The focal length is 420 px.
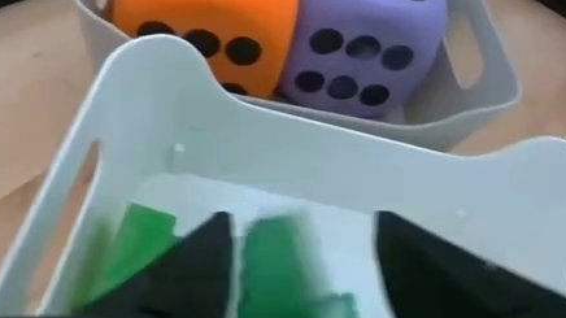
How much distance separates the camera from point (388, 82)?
23.0 centimetres

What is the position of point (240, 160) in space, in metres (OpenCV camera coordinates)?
(-0.020, 0.001, 0.197)

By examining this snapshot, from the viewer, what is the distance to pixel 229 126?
0.592 ft

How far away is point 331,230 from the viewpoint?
0.212 metres

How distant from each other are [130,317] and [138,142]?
0.121 metres

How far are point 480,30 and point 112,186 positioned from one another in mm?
194

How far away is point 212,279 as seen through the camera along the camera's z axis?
8.0cm

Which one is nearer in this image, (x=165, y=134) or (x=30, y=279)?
(x=30, y=279)

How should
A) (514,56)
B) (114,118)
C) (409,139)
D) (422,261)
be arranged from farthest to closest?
(514,56) > (409,139) > (114,118) > (422,261)

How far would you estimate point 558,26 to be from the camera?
1.368 feet

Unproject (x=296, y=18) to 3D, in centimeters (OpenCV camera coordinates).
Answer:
(0.6, -6.8, 20.3)

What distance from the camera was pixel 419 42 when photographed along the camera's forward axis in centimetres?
21.0

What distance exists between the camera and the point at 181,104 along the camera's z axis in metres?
0.168

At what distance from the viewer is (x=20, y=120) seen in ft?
0.658

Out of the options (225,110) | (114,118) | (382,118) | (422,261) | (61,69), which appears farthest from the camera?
(382,118)

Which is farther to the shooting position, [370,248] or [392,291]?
[370,248]

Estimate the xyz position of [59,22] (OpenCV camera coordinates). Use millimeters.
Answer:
(-135, -82, 243)

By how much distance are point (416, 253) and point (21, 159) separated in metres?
0.183

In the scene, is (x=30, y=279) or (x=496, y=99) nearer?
(x=30, y=279)

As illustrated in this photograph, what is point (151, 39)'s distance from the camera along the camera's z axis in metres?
0.141

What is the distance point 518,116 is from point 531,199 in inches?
5.86

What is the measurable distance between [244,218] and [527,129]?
0.228 metres

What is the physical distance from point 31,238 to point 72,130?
0.031m
